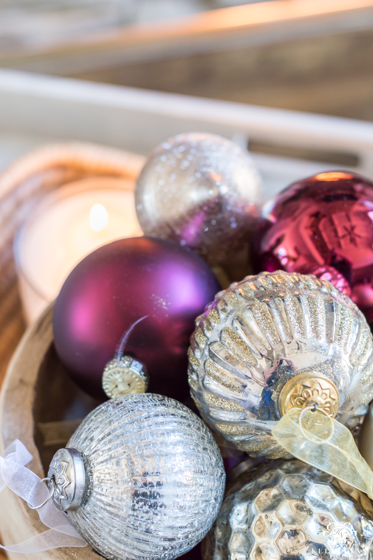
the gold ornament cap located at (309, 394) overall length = 23 millimetres
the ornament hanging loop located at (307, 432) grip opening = 13 millimetres
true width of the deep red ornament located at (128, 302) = 76 millimetres
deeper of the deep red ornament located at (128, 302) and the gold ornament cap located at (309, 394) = The deep red ornament
